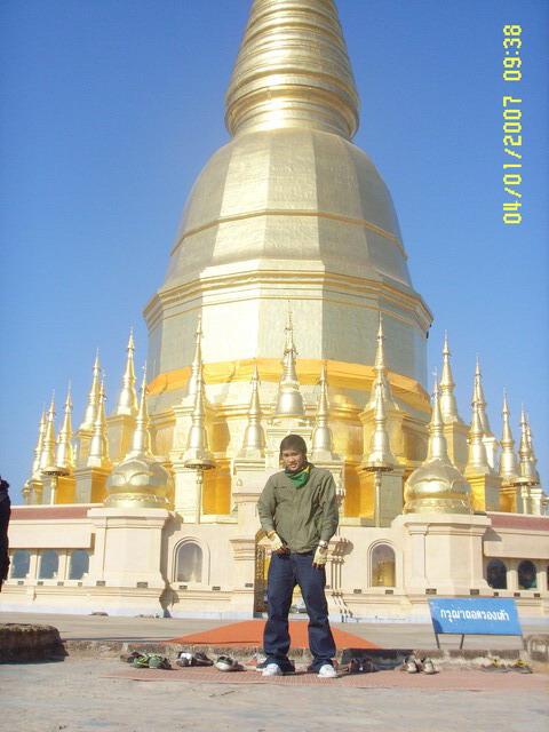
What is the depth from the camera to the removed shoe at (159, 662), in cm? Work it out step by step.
Edge pixels: (148, 663), (170, 663)
Physical size parallel to the image plane ~ 16.2 cm
Apparent size = 170 - 148 = 22 px
Focal length ~ 820 px
Distance = focal length * physical size / apparent size = 820 * 16.2 / 22 = 603.8 cm
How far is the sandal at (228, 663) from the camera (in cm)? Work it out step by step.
Edge pixels: (214, 661), (243, 668)
Physical size parallel to the image plane ~ 20.9 cm
Apparent size = sqrt((243 - 214)**2 + (668 - 661)**2) = 30 px
Distance = focal length * physical size / apparent size = 820 * 20.9 / 30 = 571.3 cm
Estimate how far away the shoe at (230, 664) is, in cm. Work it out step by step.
Edge pixels: (214, 661), (242, 668)
Physical size parallel to the image plane ~ 20.8 cm
Apparent size = sqrt((242 - 214)**2 + (668 - 661)**2) = 29 px
Distance = focal length * physical size / apparent size = 820 * 20.8 / 29 = 588.1 cm
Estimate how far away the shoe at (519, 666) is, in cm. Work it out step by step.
Edge pixels: (505, 664), (532, 668)
Physical size parallel to the image plane ~ 20.2 cm
Apparent size = sqrt((532 - 505)**2 + (668 - 664)**2) = 27 px
Distance = focal length * physical size / apparent size = 820 * 20.2 / 27 = 613.5 cm
